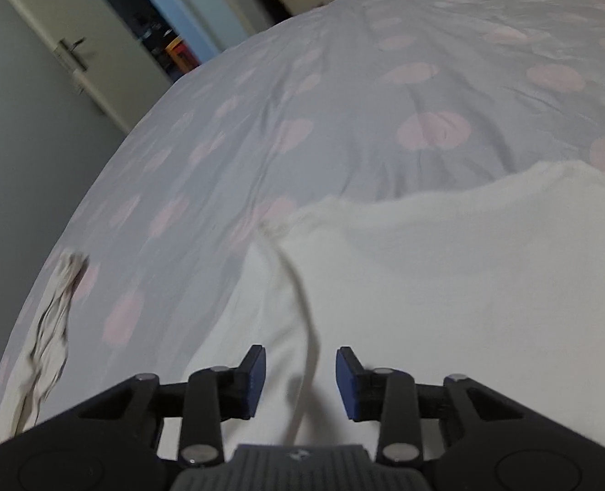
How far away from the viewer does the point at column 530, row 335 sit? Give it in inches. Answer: 5.7 in
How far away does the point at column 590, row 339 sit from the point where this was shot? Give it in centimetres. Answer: 12.6 cm
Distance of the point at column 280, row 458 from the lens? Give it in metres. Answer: 0.056 m
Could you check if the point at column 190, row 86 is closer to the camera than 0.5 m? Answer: No
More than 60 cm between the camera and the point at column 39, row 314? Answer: No
